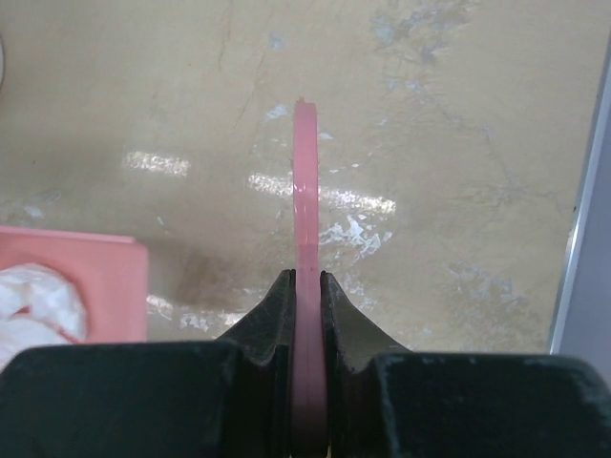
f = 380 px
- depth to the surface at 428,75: 38.2 cm.
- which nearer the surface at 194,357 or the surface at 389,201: The surface at 194,357.
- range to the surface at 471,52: 38.2 cm.
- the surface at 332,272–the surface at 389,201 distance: 9.3 cm.
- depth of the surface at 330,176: 38.4 cm.
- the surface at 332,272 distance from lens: 38.9 cm.
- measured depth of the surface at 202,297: 38.7 cm.
